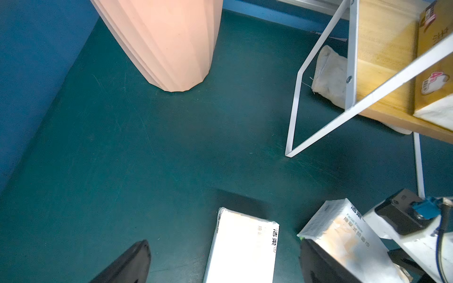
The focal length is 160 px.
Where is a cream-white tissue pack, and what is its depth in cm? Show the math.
Position in the image: (241, 260)
Edge pixels: (212, 244), (275, 258)
Size in pixels = sqrt((275 - 212)^2 + (258 - 244)^2) = 65 px
Actual size ≈ 8.8 cm
Distance = focal length * actual size / size in pixels = 160 * 8.8 / 65 = 21.7 cm
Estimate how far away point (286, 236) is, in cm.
26.9
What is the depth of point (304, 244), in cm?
8.5
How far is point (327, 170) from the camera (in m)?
0.306
